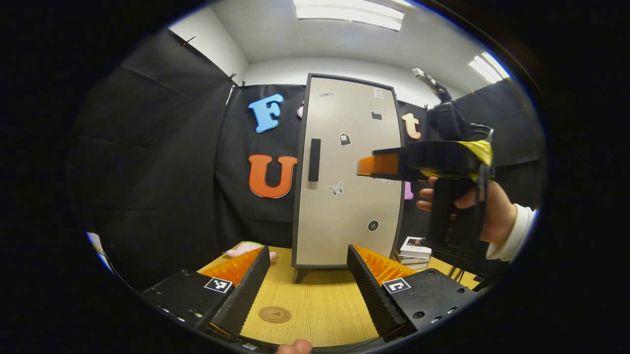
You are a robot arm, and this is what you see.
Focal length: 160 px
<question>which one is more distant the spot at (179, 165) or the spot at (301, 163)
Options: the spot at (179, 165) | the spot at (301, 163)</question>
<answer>the spot at (179, 165)</answer>
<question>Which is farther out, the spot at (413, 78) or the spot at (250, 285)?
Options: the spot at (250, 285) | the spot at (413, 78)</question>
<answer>the spot at (413, 78)</answer>
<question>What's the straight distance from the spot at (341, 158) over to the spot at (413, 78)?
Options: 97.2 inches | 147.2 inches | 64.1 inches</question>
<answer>64.1 inches</answer>
